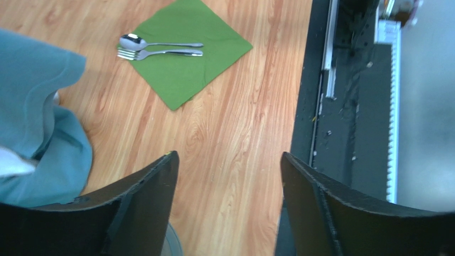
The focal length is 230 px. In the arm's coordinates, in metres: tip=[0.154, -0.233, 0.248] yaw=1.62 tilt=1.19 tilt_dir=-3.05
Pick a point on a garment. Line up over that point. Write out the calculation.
Garment: pixel (37, 133)
Where the gripper would land: (244, 186)
Offset right in the picture ~ -0.275 m
Offset up in the picture ~ 0.060 m
Picture right, in the arm's axes = (cos(yaw), sin(yaw)) = (cos(1.62), sin(1.62)) = (-0.049, 0.999)
Picture up, in the arm's axes = (-sin(yaw), cos(yaw)) = (-0.999, -0.049)
Move = offset right * picture right + offset up * picture up = -0.275 * (-0.049, 0.999) + 0.060 * (-0.999, -0.049) = (-0.046, -0.278) m
New position = tip + move = (0.154, -0.233) + (-0.046, -0.278) = (0.108, -0.511) m
Distance to move = sqrt((-0.046)**2 + (-0.278)**2) = 0.282 m
Already lined up (within 0.02 m)? 0.282 >= 0.02, so no
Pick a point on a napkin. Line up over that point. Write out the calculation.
Napkin: pixel (187, 69)
Where the gripper would land: (244, 186)
Offset right in the picture ~ -0.107 m
Offset up in the picture ~ 0.216 m
Picture right, in the arm's axes = (cos(yaw), sin(yaw)) = (cos(1.62), sin(1.62)) = (-0.049, 0.999)
Picture up, in the arm's axes = (-sin(yaw), cos(yaw)) = (-0.999, -0.049)
Move = offset right * picture right + offset up * picture up = -0.107 * (-0.049, 0.999) + 0.216 * (-0.999, -0.049) = (-0.211, -0.117) m
New position = tip + move = (0.154, -0.233) + (-0.211, -0.117) = (-0.057, -0.350) m
Distance to move = sqrt((-0.211)**2 + (-0.117)**2) = 0.241 m
Already lined up (within 0.02 m)? 0.241 >= 0.02, so no
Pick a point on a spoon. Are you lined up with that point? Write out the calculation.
Spoon: pixel (160, 44)
Where the gripper would land: (244, 186)
Offset right in the picture ~ -0.165 m
Offset up in the picture ~ 0.274 m
Picture right, in the arm's axes = (cos(yaw), sin(yaw)) = (cos(1.62), sin(1.62)) = (-0.049, 0.999)
Picture up, in the arm's axes = (-sin(yaw), cos(yaw)) = (-0.999, -0.049)
Move = offset right * picture right + offset up * picture up = -0.165 * (-0.049, 0.999) + 0.274 * (-0.999, -0.049) = (-0.266, -0.178) m
New position = tip + move = (0.154, -0.233) + (-0.266, -0.178) = (-0.112, -0.411) m
Distance to move = sqrt((-0.266)**2 + (-0.178)**2) = 0.320 m
Lined up (within 0.02 m)? 0.320 >= 0.02, so no
